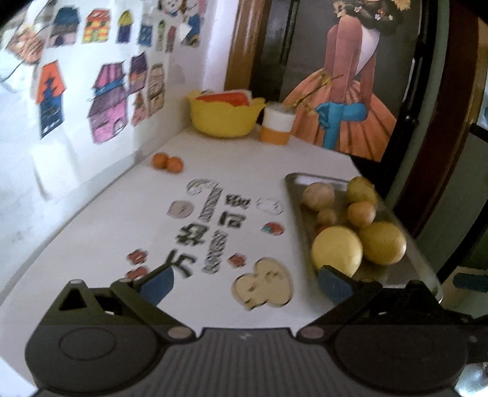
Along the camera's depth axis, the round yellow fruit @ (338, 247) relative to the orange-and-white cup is closer.
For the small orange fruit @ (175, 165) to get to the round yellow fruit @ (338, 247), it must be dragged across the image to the right.
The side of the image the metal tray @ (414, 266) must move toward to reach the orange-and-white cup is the left.
